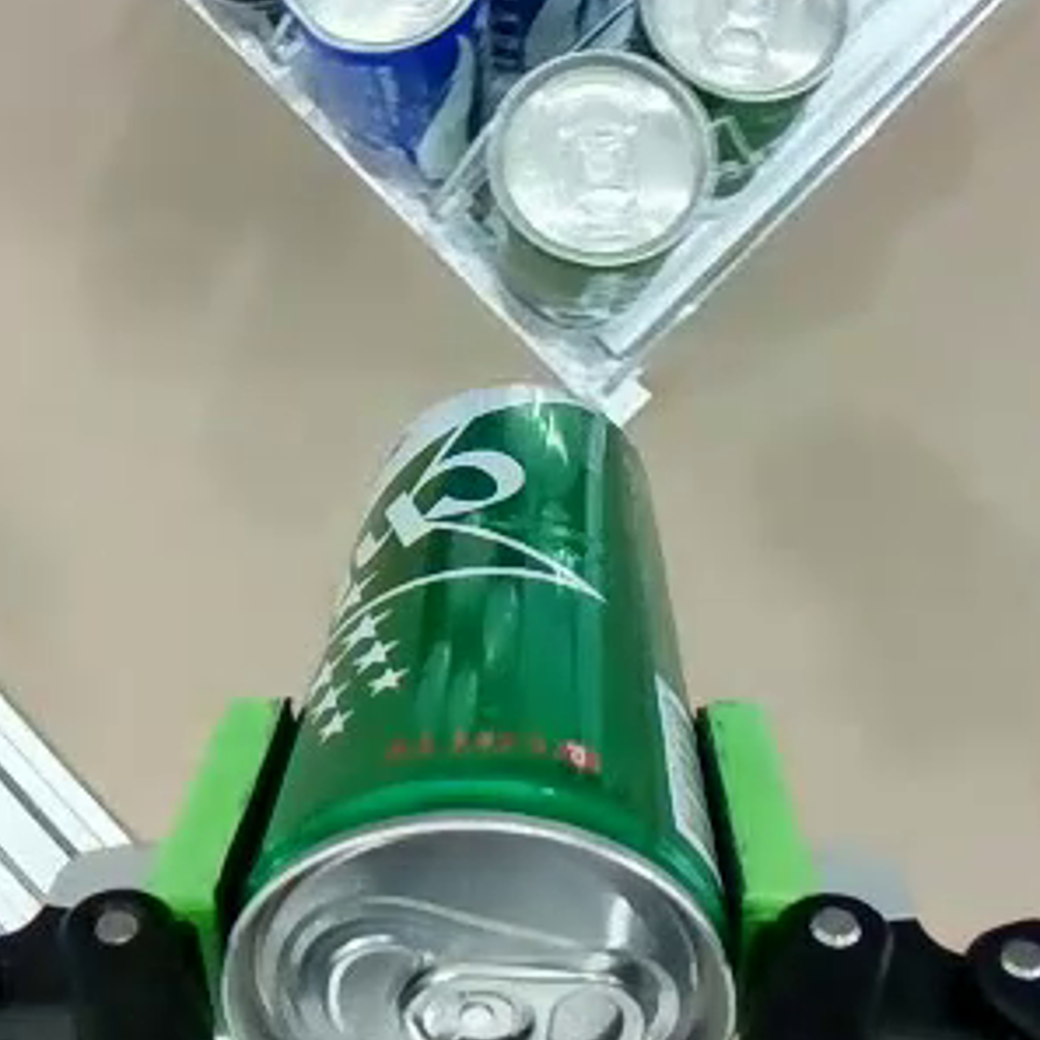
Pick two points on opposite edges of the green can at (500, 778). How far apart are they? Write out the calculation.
True span ≈ 4.1 cm
Edge pixels: (282, 771), (705, 785)
Span in pixels = sqrt((705 - 282)^2 + (785 - 771)^2) = 423 px
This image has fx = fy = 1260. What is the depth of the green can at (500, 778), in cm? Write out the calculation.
Depth = focal length * true span / span in pixels = 1260 * 4.1 / 423 = 12.2 cm
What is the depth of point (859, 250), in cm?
42.3
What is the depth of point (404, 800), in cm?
10.2
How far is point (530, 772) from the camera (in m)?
0.104
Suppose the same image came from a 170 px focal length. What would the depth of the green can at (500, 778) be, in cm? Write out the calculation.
Depth = focal length * true span / span in pixels = 170 * 4.1 / 423 = 1.6 cm
